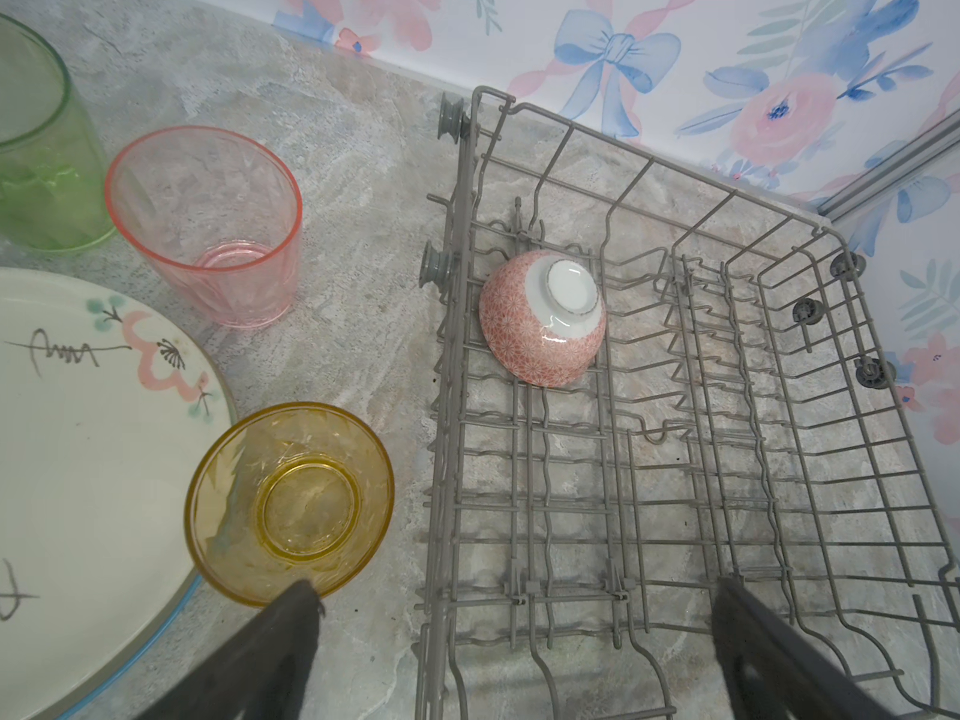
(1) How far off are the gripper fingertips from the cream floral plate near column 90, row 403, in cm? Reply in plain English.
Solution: Measured at the fingertips, my distance to the cream floral plate near column 90, row 403 is 25.4 centimetres.
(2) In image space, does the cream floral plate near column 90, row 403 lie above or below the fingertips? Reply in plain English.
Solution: The cream floral plate near column 90, row 403 appears above the fingertips in the camera image.
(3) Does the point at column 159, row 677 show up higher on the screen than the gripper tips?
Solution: No.
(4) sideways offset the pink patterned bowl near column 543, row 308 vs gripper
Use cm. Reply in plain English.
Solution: The left-right offset of the pink patterned bowl near column 543, row 308 with respect to the end effector is 2.5 centimetres to the right.
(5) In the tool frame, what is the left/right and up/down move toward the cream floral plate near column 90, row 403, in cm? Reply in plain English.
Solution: The alignment correction needed for the cream floral plate near column 90, row 403 in the end effector's frame is 22.1 centimetres to the left and 2.2 centimetres down.
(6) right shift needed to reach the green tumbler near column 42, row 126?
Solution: no
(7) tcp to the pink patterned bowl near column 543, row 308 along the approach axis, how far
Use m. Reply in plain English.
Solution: For the fingertips to be even with the pink patterned bowl near column 543, row 308, the arm must advance 0.232 metres.
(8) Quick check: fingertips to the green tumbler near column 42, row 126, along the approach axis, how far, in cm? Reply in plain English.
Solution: Looking down the gripper's axis, the fingertips are behind the green tumbler near column 42, row 126 by 15.6 centimetres.
